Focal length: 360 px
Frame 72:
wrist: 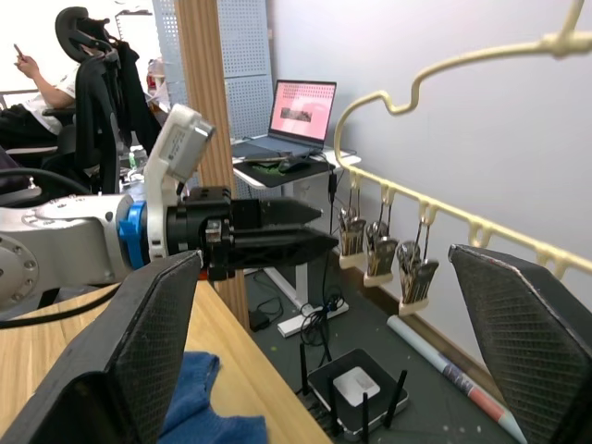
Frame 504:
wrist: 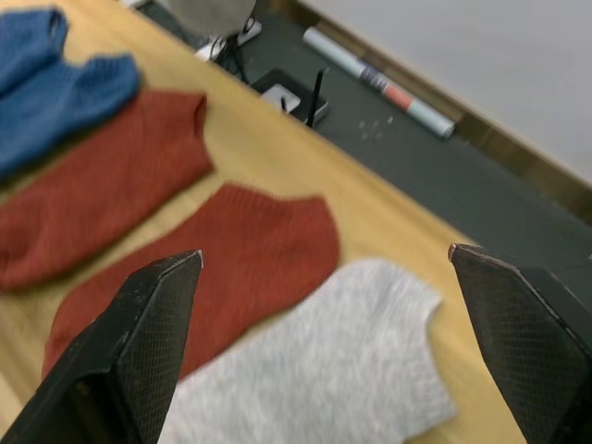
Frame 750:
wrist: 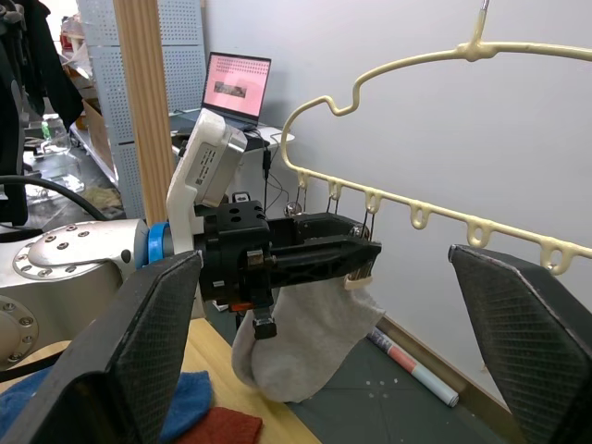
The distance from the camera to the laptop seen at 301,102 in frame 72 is 136.6 centimetres.
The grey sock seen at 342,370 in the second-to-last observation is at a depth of 20.1 centimetres.
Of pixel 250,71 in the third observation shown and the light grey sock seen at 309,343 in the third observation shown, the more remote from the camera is pixel 250,71 in the third observation shown.
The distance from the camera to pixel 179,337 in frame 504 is 8.7 centimetres.
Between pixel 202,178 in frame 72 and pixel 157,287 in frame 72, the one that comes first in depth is pixel 157,287 in frame 72.
